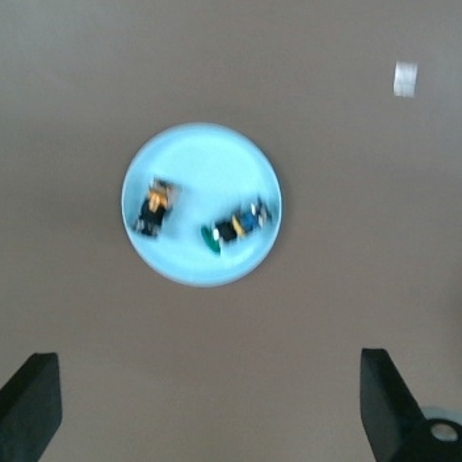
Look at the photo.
Input: If the hand keeps moving straight where it points, how far until the fingertips are level with the light blue plate at 217,166? (in cm) Roughly is fine.
Output: About 43 cm
